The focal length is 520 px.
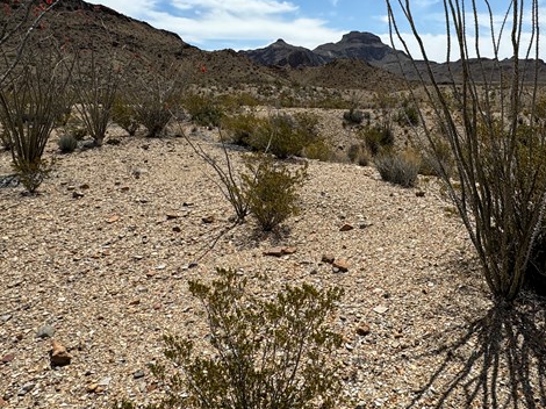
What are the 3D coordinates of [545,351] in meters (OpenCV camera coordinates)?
(1.64, 0.87, 3.04)

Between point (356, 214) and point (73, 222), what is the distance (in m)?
2.83

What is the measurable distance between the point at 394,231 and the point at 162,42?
51.3m

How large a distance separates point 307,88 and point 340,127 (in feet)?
70.8

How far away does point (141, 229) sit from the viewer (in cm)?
535

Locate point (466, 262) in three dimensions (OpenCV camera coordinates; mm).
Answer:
(1589, 457, 4137)

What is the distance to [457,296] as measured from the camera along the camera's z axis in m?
3.67

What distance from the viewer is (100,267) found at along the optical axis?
4571 millimetres

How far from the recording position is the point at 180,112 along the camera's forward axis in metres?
12.3

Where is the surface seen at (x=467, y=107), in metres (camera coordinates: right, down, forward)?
(1.32, -0.66, 3.29)

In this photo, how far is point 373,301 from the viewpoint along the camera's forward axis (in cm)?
373

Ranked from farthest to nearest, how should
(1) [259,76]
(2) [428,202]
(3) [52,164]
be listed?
1. (1) [259,76]
2. (3) [52,164]
3. (2) [428,202]

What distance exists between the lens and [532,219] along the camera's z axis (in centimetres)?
325

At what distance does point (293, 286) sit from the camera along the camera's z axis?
393 centimetres

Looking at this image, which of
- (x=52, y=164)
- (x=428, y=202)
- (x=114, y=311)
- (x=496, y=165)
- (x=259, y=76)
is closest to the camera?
(x=496, y=165)

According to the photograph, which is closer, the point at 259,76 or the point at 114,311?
the point at 114,311

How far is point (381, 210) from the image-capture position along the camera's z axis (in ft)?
18.4

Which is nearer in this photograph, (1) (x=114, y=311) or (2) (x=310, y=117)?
(1) (x=114, y=311)

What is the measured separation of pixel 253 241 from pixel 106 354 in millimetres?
1823

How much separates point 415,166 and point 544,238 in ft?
12.5

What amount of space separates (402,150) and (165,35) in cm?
5356

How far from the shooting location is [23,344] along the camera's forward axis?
3610 millimetres

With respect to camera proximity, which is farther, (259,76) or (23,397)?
(259,76)
